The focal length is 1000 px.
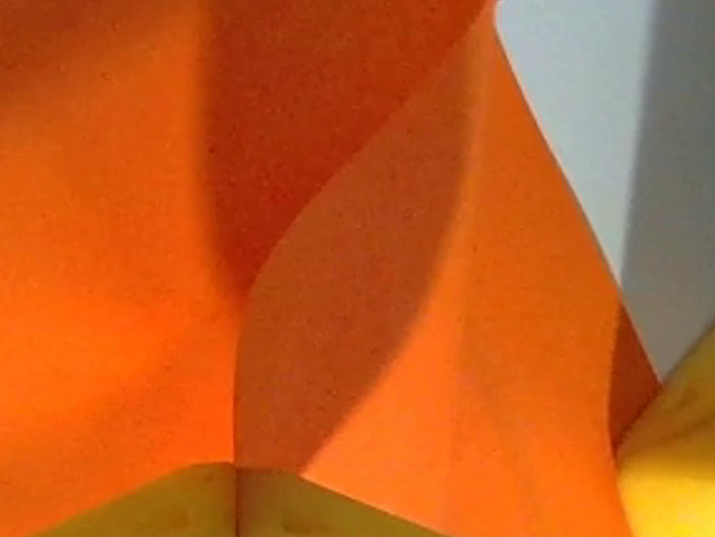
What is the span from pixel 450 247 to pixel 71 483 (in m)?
0.06

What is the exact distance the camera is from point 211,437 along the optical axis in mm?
122

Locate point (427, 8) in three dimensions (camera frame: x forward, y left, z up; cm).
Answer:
(13.8, -1.0, 3.6)

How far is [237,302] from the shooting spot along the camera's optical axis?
123mm

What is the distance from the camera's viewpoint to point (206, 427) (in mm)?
122

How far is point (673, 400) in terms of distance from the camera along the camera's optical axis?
0.529 feet

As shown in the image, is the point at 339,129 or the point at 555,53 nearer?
the point at 339,129

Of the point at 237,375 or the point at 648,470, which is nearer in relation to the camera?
the point at 237,375

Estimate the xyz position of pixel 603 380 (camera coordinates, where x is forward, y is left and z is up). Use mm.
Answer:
(159, -36, -16)

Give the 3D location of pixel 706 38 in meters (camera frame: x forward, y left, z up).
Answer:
(0.170, -0.057, 0.038)

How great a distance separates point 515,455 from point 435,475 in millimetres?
14

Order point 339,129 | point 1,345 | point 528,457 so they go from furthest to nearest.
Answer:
point 528,457 > point 339,129 > point 1,345

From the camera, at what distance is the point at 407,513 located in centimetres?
13.9

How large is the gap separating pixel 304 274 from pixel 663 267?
0.218 ft

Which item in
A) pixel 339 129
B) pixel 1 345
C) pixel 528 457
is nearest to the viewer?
pixel 1 345

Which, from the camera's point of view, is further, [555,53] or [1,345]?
[555,53]

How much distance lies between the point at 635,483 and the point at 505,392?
0.99 inches

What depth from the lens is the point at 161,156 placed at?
117mm

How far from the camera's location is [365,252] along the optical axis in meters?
0.13

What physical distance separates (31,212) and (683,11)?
113 millimetres

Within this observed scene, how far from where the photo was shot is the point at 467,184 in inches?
5.62

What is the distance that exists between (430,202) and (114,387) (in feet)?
0.17

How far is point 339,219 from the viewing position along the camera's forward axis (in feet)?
0.43
